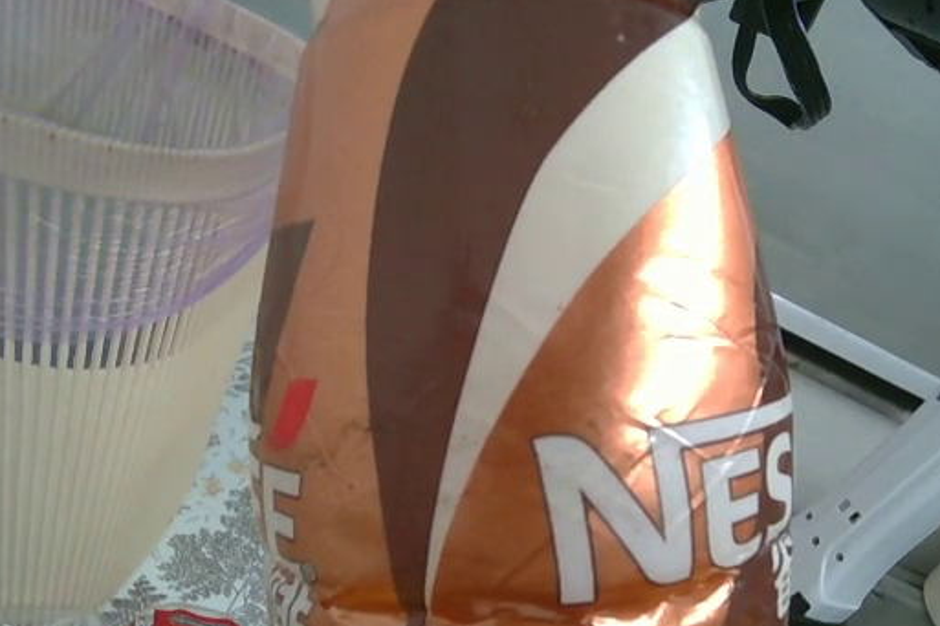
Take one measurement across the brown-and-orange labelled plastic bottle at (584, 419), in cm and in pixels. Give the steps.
Physical span: about 5.0 cm
Endpoints: (253, 419), (790, 419)
Span in the image = 790 - 253 = 537 px
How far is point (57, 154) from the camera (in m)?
0.220
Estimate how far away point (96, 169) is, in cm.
22.8
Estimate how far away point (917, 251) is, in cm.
72.4
